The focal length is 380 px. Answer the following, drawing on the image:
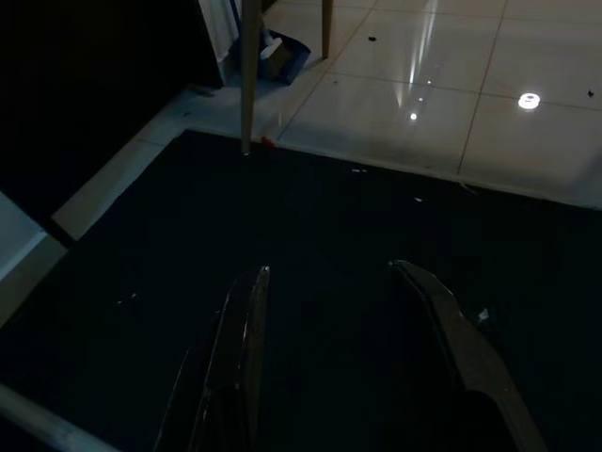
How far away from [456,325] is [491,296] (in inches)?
34.64

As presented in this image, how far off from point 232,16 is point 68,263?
3.462 ft

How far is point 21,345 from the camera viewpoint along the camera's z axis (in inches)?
36.66

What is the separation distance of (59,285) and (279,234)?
1.953 ft

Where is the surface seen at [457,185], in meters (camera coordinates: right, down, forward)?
(0.431, -0.101, 1.060)

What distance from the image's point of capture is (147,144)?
134.7 centimetres

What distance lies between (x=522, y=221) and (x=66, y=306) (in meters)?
1.168

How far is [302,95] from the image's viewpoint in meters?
1.427

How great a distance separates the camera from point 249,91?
1.078m

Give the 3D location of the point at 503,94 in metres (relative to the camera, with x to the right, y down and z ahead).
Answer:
(0.679, -0.425, 1.289)

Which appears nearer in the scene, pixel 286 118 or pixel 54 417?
pixel 54 417

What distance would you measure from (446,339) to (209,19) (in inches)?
59.74

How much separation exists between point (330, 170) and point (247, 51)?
398 millimetres

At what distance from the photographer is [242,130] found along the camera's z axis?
117.8 cm

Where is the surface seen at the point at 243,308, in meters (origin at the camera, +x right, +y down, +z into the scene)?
(-0.013, 0.019, 0.085)

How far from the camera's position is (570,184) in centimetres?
102.1

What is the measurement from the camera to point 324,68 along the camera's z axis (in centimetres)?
152.4

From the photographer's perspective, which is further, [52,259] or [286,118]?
[286,118]

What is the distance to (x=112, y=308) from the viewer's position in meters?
0.957

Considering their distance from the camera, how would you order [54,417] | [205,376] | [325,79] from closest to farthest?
[205,376]
[54,417]
[325,79]

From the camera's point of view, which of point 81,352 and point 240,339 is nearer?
point 240,339

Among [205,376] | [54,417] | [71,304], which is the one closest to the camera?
[205,376]

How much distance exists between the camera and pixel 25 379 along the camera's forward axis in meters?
0.885
